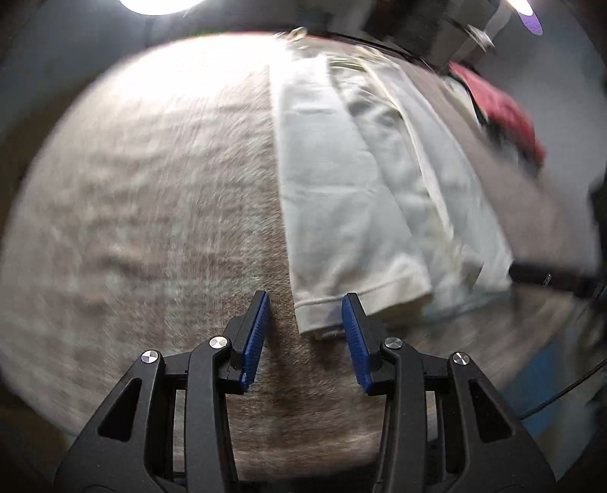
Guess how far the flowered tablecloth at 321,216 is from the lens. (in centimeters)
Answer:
Not visible
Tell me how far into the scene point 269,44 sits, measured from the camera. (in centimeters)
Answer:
Roughly 32.7 cm
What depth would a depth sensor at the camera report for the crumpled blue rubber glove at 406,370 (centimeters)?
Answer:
Not visible
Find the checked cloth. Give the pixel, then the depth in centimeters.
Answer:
151,227, 13.4 cm
